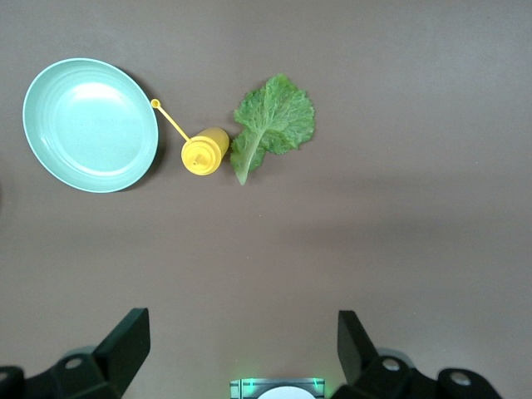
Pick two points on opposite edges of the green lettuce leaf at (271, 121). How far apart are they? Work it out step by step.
Real size ≈ 13.9 cm
Endpoints: (232, 147), (307, 98)
Size in the image = √((307 - 232)² + (147 - 98)²) = 90 px
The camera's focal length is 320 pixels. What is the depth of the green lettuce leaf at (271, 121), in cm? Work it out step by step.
Distance = focal length · real size / size in the image = 320 · 13.9 / 90 = 49.4 cm
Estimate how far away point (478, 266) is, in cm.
60.2
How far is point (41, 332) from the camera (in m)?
0.613
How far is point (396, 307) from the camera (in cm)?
62.3
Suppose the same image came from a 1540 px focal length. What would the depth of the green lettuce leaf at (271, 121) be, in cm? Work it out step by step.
Distance = focal length · real size / size in the image = 1540 · 13.9 / 90 = 237.8 cm
